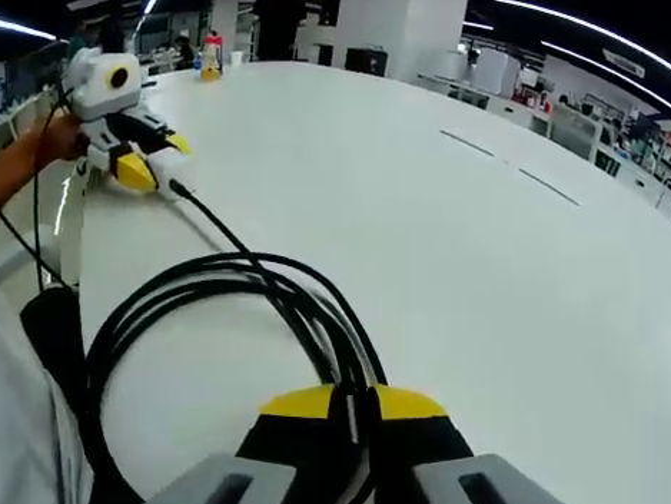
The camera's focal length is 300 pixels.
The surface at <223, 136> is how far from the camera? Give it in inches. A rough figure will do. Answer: Its depth is about 15in.
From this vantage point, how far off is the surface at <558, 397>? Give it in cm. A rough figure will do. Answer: It's 13cm away.
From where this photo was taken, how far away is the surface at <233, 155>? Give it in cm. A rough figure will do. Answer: I'd estimate 33cm.
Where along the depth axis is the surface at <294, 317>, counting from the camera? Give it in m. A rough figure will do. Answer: Roughly 0.16m.
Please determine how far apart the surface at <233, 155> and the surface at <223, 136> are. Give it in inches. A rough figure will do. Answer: 3in
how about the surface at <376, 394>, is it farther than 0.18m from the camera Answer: No
